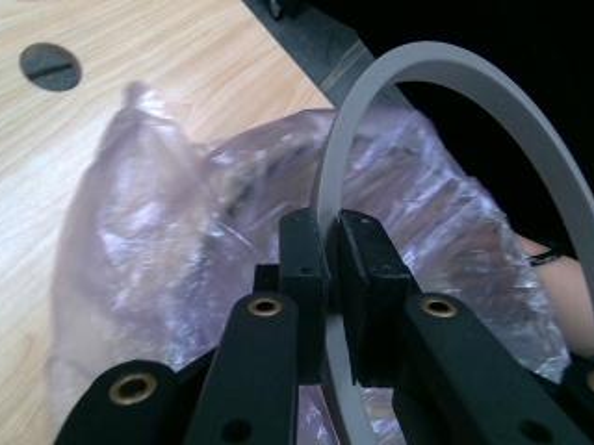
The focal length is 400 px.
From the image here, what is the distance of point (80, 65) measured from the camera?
378 mm

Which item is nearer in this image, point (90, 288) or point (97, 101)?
point (90, 288)

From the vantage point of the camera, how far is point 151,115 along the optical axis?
40.0 centimetres

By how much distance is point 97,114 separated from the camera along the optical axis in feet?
1.226

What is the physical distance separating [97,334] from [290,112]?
32.8cm

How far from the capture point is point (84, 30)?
0.388 meters

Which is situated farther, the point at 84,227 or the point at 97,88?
the point at 97,88

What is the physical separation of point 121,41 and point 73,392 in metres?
0.331

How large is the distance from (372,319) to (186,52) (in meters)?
0.441

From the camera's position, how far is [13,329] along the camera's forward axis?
29.8 cm

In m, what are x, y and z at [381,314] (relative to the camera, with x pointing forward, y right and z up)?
(0.078, 0.016, -0.018)

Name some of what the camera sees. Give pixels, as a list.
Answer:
- bag [149,241]
- grey ring [455,63]

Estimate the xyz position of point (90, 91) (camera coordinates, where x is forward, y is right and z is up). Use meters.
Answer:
(0.376, -0.195, 0.124)

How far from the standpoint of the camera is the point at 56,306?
31.6 cm

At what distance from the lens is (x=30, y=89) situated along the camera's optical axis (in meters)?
0.349

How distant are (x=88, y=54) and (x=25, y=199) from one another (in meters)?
0.157

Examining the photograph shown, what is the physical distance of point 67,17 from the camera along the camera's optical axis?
1.256ft

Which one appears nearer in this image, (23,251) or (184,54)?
(23,251)
